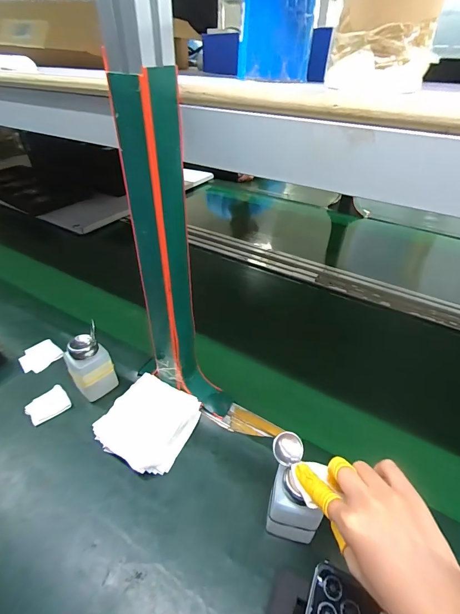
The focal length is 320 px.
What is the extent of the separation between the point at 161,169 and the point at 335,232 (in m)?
1.059

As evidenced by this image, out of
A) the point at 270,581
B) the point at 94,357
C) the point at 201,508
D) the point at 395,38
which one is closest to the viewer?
the point at 395,38

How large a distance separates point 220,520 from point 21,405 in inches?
13.36

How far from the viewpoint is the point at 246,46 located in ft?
1.251

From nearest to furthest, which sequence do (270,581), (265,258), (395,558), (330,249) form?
(395,558), (270,581), (265,258), (330,249)

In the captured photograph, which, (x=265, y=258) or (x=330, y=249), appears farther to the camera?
(x=330, y=249)

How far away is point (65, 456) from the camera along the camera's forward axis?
44.2 cm

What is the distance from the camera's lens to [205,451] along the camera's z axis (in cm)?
44.8

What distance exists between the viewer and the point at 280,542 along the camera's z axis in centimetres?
36.5

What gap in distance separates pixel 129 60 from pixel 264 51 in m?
0.190

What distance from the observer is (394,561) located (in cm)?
22.4

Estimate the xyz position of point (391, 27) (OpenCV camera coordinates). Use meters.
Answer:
(0.130, -0.225, 0.259)

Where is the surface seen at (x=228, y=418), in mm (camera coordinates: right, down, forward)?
(-3, 170, 494)

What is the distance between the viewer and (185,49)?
76.2cm

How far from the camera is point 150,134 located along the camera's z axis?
28.5cm

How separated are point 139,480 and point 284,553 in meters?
0.191

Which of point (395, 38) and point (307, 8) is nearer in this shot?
point (395, 38)

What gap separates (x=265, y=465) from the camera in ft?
1.429

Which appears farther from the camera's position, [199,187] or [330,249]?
[199,187]

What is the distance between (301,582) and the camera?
0.317 metres

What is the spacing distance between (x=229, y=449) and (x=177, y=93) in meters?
0.425

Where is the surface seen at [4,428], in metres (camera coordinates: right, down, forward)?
(-0.321, 0.173, 0.459)

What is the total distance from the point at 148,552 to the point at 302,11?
24.26 inches
